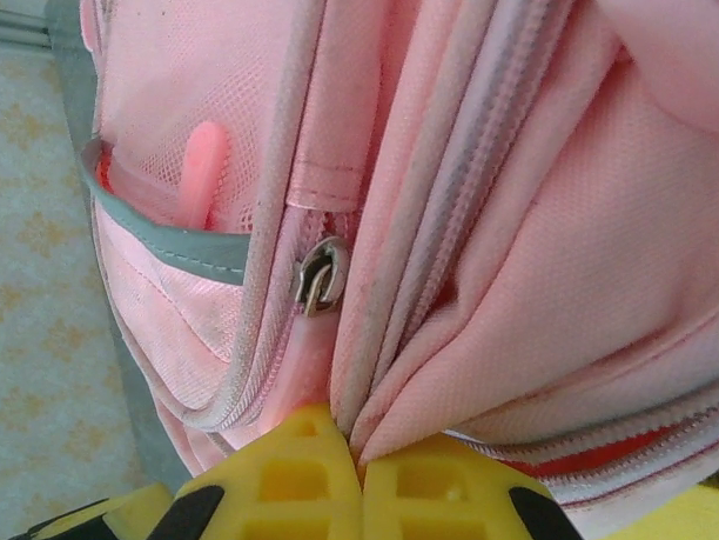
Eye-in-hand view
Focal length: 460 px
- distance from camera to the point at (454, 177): 0.063 m
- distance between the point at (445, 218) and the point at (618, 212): 0.023 m
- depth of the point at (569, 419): 0.077 m
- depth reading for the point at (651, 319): 0.068 m
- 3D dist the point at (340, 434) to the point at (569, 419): 0.039 m
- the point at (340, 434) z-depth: 0.081 m
